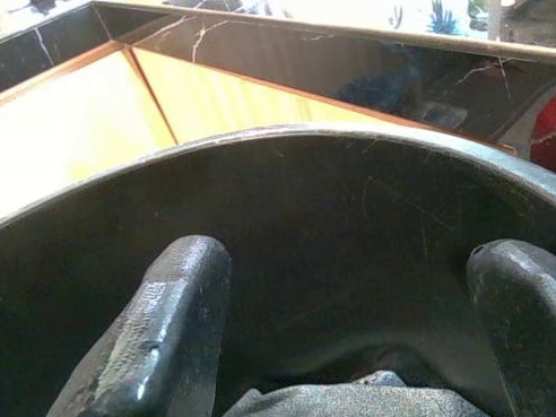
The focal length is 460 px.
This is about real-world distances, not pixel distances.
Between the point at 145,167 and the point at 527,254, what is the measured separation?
0.609ft

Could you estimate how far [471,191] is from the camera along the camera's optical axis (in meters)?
0.15

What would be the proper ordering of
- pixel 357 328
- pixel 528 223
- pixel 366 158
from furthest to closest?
1. pixel 357 328
2. pixel 366 158
3. pixel 528 223

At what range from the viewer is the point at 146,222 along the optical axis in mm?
245

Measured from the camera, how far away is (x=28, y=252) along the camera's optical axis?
0.24 metres

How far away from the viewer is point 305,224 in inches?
9.04

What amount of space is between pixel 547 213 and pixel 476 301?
38 mm

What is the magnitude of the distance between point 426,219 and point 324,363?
5.48 inches

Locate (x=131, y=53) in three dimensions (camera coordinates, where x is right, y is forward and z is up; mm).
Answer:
(-305, 986, 324)

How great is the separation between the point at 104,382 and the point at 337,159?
5.97 inches

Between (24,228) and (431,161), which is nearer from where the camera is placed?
(431,161)

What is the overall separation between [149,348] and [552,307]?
60 millimetres

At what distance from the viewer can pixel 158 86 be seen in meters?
0.98

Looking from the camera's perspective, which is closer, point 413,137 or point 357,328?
point 413,137

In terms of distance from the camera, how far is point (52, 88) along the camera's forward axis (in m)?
0.99

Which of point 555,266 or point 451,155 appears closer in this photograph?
point 555,266

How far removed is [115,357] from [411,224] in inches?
5.83

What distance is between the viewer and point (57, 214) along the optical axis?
0.771ft

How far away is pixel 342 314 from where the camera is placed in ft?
0.86

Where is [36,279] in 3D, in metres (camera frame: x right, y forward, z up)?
(-0.124, 0.245, -0.037)

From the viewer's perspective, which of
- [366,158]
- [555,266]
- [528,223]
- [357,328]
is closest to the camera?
[555,266]

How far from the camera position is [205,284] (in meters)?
0.08

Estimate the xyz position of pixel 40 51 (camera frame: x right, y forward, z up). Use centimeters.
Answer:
(-47.9, 96.3, 31.8)
